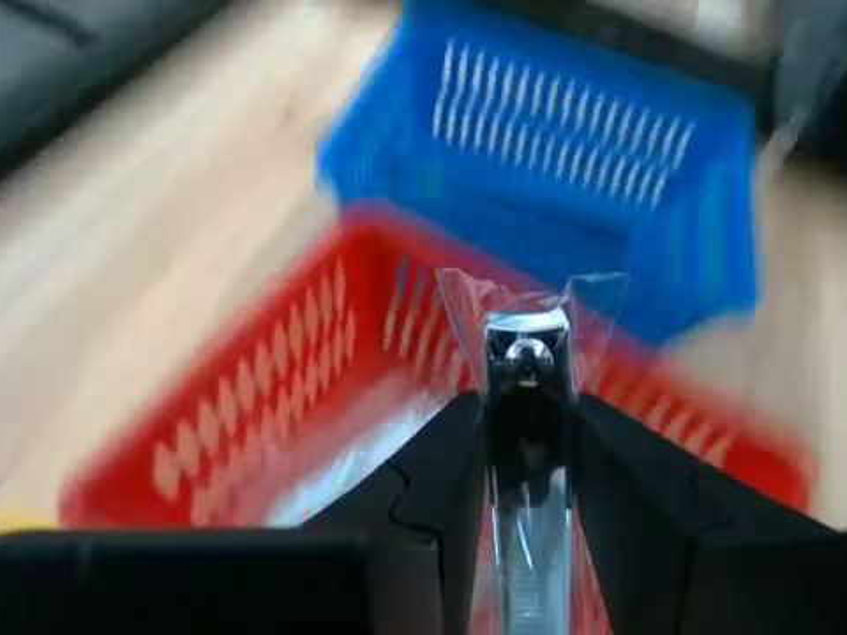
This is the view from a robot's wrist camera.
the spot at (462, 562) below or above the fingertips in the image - below
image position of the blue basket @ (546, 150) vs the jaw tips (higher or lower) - higher
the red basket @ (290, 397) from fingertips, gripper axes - 3 inches left, then 1 inch down, then 2 inches forward
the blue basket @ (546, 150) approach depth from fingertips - 7 inches
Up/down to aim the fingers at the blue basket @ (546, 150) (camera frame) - up
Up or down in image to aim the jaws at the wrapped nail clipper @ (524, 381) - up
